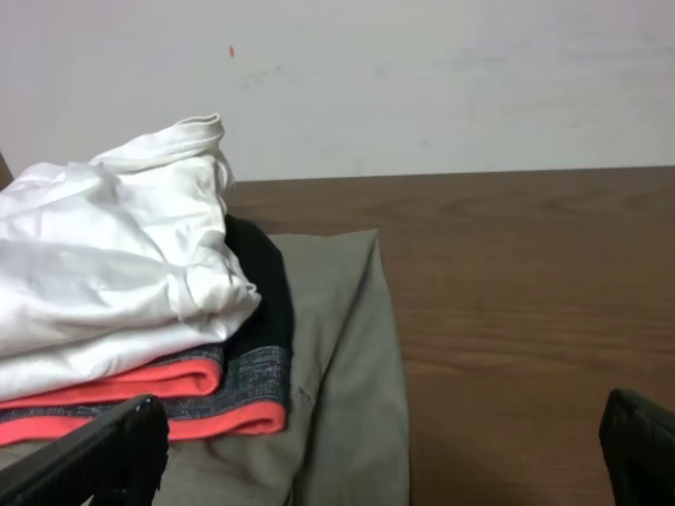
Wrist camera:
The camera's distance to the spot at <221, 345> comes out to 259 mm.
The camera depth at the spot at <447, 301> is 378 mm.
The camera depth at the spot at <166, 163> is 348 mm.
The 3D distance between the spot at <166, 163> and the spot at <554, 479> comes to 329 mm.
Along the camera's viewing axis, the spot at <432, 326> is 354 mm out.
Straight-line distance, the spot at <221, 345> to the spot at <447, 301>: 197 mm.
